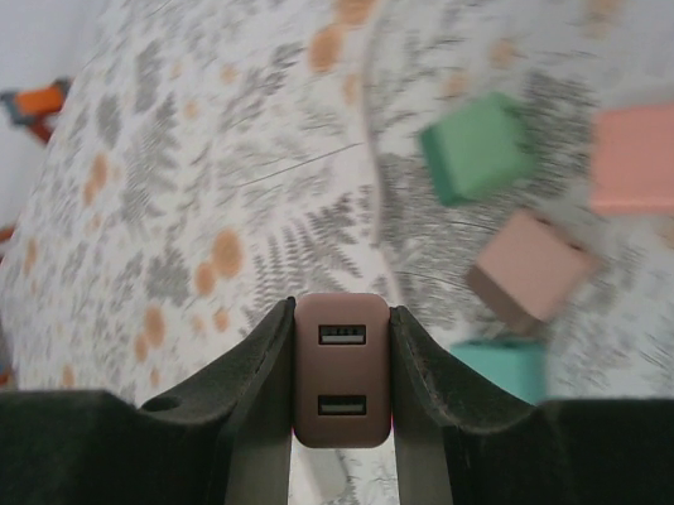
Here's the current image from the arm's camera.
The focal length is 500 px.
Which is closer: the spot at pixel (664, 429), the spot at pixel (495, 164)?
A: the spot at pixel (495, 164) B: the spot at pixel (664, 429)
B: the spot at pixel (664, 429)
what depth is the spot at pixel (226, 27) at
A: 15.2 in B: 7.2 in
A: 15.2 in
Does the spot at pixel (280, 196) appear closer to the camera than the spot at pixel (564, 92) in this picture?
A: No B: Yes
A: No
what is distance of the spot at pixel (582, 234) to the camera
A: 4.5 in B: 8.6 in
B: 8.6 in
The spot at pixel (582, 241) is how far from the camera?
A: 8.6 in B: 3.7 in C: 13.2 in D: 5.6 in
A: 8.6 in
